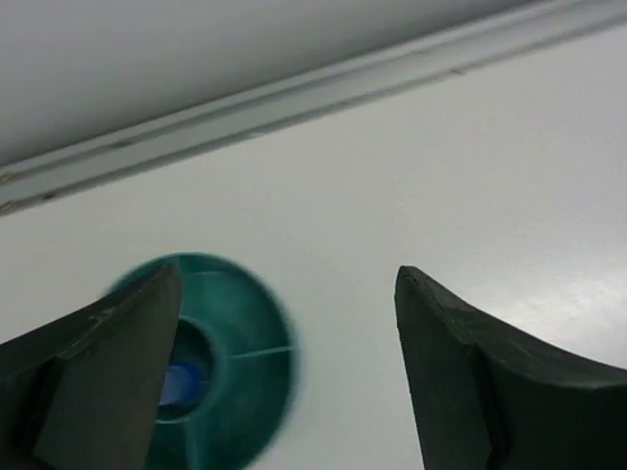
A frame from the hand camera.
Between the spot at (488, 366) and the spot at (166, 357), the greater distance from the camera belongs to the spot at (166, 357).
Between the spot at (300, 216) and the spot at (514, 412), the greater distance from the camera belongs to the spot at (300, 216).
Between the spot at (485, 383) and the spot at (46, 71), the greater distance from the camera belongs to the spot at (46, 71).
